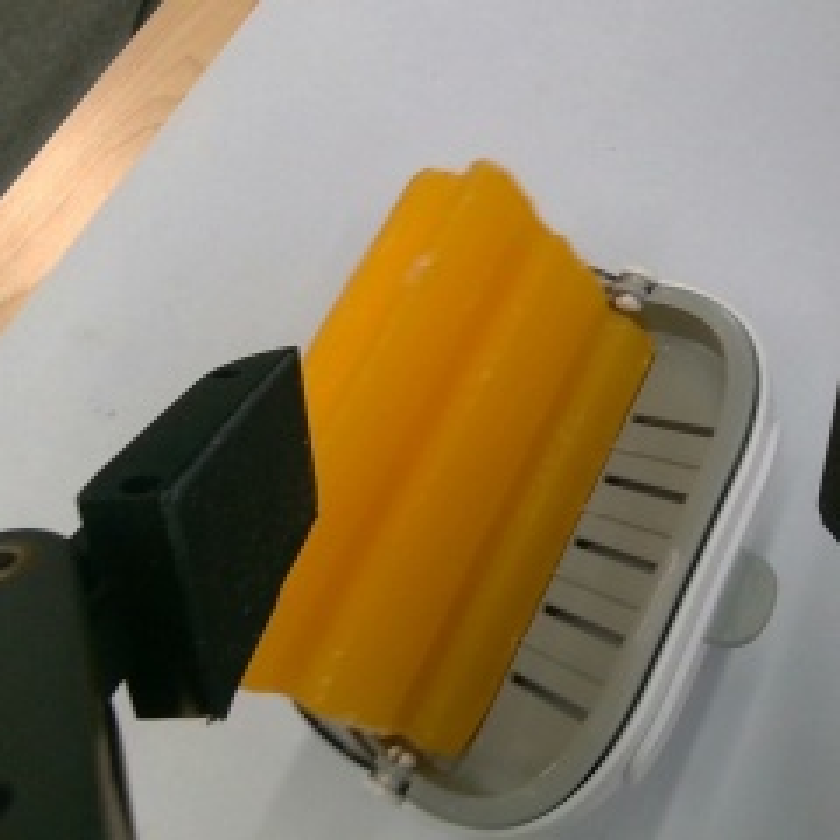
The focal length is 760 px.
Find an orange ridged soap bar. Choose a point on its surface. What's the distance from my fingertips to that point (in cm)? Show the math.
Where the fingertips would meet: pixel (551, 387), depth ≈ 10.8 cm
Orange ridged soap bar: pixel (477, 358), depth ≈ 17.0 cm
Ahead = object depth - fingertip depth = 17.0 - 10.8 = 6.2 cm
Right of the fingertips ≈ -1.4 cm
Down from the fingertips ≈ -0.9 cm
Total distance = sqrt(ahead^2 + right^2 + down^2) = sqrt(6.2^2 + (-1.4)^2 + (-0.9)^2) = 6.4 cm
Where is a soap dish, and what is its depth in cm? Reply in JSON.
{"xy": [659, 593], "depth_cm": 16.2}
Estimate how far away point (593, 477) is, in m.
0.183
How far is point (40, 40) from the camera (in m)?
1.135
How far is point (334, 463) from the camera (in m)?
0.157
